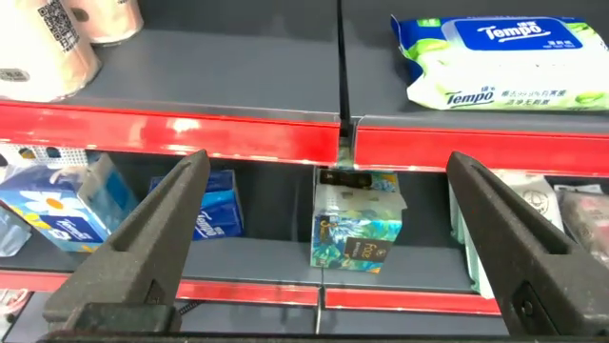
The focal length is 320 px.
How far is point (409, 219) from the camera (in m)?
0.707
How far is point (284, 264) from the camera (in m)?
0.625
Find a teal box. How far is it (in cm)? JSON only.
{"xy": [357, 224], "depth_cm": 47.4}
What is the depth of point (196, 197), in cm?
10.8
